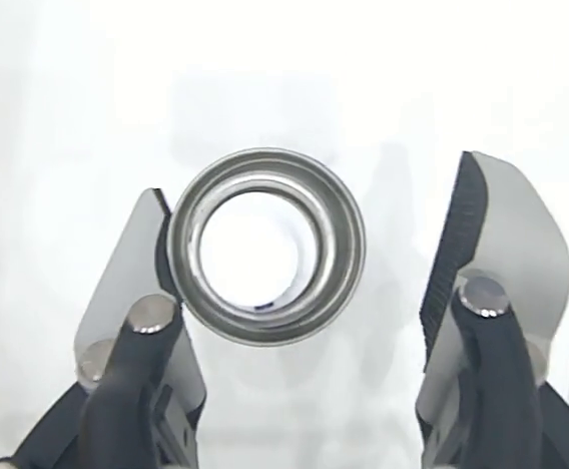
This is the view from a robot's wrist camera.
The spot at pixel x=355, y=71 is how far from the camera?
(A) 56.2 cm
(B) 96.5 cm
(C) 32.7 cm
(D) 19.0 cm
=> (D) 19.0 cm
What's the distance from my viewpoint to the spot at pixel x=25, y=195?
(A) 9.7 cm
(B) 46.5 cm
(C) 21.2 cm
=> (C) 21.2 cm
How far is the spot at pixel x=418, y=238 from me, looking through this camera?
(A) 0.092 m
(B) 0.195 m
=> (B) 0.195 m
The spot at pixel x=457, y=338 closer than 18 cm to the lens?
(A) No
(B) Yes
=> (B) Yes
